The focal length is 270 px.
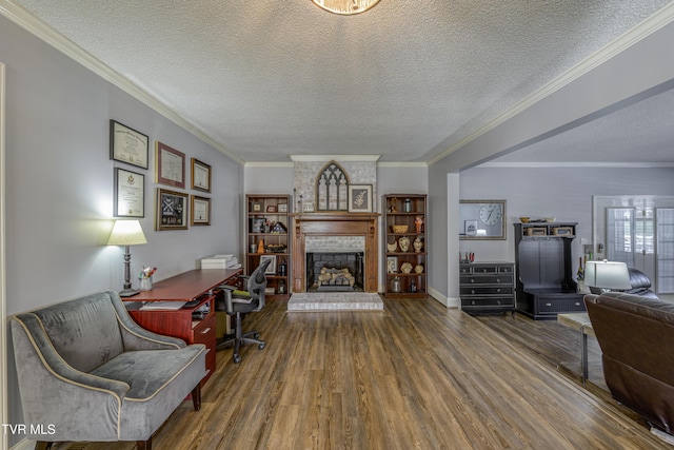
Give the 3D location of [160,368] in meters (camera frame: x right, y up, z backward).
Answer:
(-1.12, -0.91, -1.72)

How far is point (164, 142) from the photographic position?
292 centimetres

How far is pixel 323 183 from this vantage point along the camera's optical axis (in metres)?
4.97

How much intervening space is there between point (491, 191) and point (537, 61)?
3451mm

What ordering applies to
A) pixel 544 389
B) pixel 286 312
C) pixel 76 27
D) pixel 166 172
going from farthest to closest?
pixel 286 312 → pixel 166 172 → pixel 544 389 → pixel 76 27

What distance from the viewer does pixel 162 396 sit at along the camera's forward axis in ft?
5.07

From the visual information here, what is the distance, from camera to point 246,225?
201 inches

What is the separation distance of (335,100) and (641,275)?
4456 mm

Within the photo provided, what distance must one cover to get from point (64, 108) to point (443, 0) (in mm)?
2454

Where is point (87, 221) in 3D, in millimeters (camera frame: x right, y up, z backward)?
(-1820, 23, -1983)

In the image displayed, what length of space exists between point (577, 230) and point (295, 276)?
17.6 ft

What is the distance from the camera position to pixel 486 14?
5.09 feet

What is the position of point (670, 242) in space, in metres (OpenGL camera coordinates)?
(6.20, -0.33, -5.05)

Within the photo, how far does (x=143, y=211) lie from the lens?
8.39 feet

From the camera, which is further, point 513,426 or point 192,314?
point 192,314

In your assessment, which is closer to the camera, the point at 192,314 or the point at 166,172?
the point at 192,314

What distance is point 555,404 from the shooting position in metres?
2.10

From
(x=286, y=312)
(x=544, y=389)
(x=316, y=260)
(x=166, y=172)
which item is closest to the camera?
(x=544, y=389)

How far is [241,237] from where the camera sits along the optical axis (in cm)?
522

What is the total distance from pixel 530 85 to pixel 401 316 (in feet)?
10.5

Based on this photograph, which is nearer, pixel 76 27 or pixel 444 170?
pixel 76 27

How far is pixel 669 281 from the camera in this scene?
5.06 metres

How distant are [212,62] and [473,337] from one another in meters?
3.91
